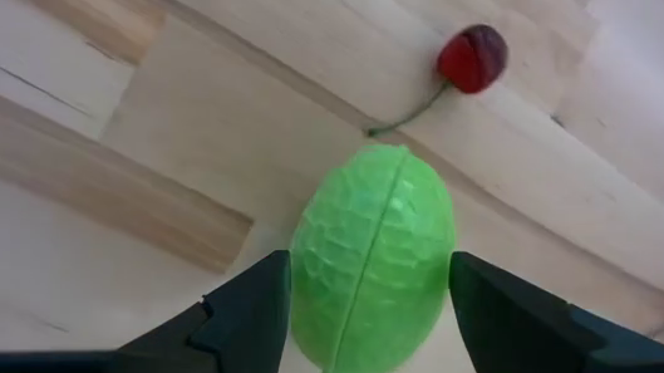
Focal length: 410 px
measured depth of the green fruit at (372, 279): 10.3 cm
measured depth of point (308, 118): 13.7 cm
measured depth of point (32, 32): 11.3 cm
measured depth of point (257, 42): 13.0 cm
